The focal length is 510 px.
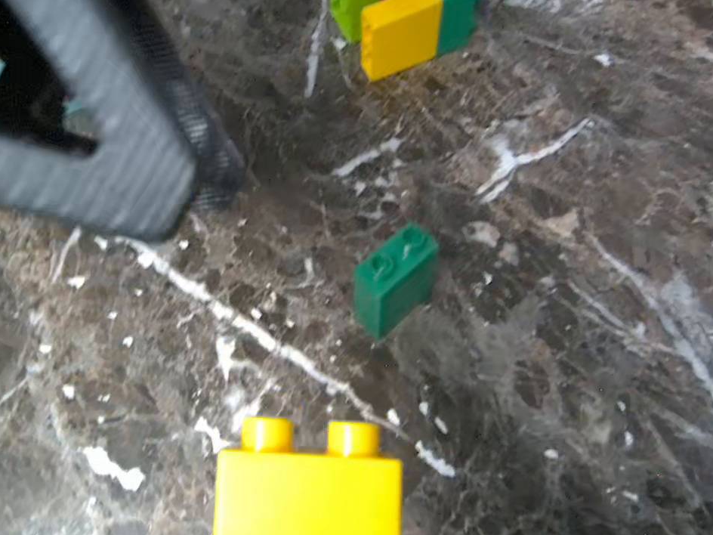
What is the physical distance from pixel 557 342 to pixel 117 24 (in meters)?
0.204

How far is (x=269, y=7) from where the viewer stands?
337 mm

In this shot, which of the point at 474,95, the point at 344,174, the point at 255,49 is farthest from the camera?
the point at 255,49

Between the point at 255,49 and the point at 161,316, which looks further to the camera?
the point at 255,49

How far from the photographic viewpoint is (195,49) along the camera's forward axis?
32.2 cm

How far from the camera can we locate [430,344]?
22.6 centimetres

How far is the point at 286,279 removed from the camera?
0.796 feet

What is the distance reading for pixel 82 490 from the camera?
195 millimetres

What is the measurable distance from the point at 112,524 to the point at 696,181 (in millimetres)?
297

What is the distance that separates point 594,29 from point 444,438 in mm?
233

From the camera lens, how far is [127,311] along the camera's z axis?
9.25 inches

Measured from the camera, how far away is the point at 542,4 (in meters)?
0.328

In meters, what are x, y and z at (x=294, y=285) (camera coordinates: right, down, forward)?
(-0.030, 0.009, 0.241)

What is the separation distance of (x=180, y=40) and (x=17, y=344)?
0.201m

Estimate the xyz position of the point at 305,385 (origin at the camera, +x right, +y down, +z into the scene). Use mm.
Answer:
(-23, 49, 217)

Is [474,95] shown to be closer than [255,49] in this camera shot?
Yes

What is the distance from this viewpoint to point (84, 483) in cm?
19.6

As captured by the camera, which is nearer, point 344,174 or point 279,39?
point 344,174

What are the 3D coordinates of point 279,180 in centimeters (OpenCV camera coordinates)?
(-4.2, -4.1, 27.2)

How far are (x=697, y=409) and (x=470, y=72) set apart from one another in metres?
0.189

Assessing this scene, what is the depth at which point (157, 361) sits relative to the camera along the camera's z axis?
8.77 inches

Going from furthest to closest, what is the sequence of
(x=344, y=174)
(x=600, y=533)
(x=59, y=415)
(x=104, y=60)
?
(x=344, y=174)
(x=59, y=415)
(x=600, y=533)
(x=104, y=60)

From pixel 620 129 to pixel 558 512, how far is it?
180mm
